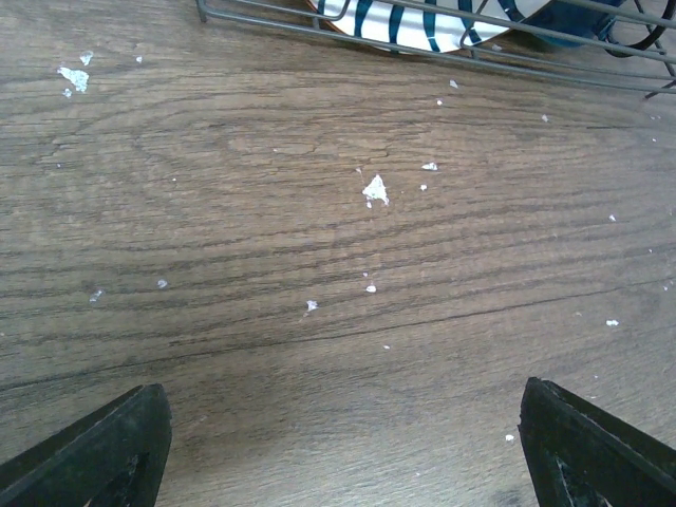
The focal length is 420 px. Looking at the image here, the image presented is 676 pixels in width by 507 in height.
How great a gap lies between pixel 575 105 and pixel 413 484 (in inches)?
11.72

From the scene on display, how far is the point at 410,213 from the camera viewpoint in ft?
0.776

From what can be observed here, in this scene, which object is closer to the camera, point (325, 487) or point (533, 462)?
point (533, 462)

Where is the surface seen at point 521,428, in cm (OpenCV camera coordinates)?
(4.2, 4.0, 9.6)

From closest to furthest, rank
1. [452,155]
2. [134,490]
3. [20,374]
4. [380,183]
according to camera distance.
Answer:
1. [134,490]
2. [20,374]
3. [380,183]
4. [452,155]

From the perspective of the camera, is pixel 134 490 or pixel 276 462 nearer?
pixel 134 490

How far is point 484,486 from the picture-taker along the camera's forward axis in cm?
19.5

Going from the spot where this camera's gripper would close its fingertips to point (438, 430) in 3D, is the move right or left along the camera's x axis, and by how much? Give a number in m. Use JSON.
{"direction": "right", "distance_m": 0.046}

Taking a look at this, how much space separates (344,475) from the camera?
0.179 metres

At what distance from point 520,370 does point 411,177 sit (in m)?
0.124

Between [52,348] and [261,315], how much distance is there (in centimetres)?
8.4

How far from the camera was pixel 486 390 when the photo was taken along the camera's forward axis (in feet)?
0.698

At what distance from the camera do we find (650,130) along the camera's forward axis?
1.105 feet

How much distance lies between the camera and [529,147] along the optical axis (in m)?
0.286

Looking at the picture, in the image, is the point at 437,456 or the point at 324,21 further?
the point at 324,21

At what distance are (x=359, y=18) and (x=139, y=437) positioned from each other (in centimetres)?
25.1

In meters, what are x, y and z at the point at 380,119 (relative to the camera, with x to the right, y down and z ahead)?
(0.024, -0.085, 0.255)

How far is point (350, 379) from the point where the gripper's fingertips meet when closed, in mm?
102

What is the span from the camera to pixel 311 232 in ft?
0.703

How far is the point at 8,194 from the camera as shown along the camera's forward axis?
0.178 meters

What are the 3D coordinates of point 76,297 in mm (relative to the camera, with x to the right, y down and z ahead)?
(-111, 17, 172)

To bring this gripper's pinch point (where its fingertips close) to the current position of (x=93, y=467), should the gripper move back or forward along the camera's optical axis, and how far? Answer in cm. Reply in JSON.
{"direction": "back", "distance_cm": 2.8}

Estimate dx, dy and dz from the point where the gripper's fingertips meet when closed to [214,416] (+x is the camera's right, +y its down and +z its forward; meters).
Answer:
(-0.054, 0.032, 0.077)

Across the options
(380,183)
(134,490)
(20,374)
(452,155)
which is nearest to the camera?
(134,490)

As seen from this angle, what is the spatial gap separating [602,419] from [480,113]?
25.2cm

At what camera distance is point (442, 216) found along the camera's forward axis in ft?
0.797

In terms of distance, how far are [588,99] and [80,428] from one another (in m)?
0.384
